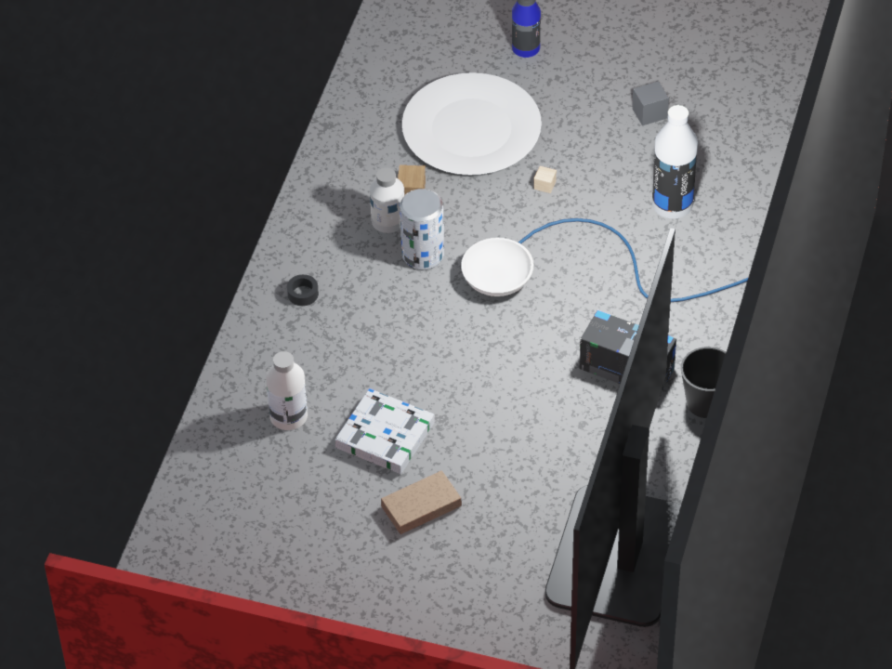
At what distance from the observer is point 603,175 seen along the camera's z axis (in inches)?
187.35

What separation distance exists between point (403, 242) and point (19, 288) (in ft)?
4.788

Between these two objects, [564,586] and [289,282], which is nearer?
[564,586]

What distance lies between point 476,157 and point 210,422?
662mm

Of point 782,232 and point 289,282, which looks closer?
point 782,232

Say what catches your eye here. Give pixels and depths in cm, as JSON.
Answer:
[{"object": "plate", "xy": [471, 124], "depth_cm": 482.9}]

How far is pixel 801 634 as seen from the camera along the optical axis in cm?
530.7

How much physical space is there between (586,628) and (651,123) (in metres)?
1.064

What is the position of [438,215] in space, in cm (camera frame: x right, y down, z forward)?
(-1.2, -18.3, 455.4)

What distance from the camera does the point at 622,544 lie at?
421.7 cm

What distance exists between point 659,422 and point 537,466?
200mm

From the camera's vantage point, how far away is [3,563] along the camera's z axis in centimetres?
543.3

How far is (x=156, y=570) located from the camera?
428.8cm

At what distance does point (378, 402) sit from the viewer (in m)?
4.447

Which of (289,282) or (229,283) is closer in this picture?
(289,282)

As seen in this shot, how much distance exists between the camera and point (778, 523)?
5084 mm

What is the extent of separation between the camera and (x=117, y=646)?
4105mm

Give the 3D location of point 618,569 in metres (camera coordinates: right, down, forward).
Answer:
(0.247, 0.336, 4.264)
